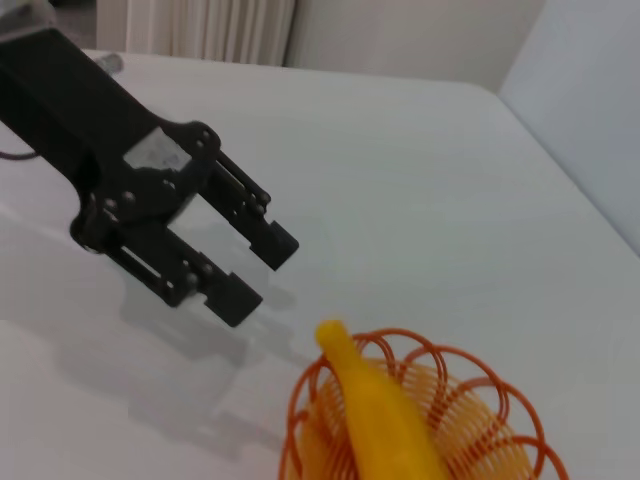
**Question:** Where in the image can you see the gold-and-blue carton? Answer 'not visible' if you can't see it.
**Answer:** not visible

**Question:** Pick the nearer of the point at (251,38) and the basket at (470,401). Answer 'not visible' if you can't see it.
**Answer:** basket at (470,401)

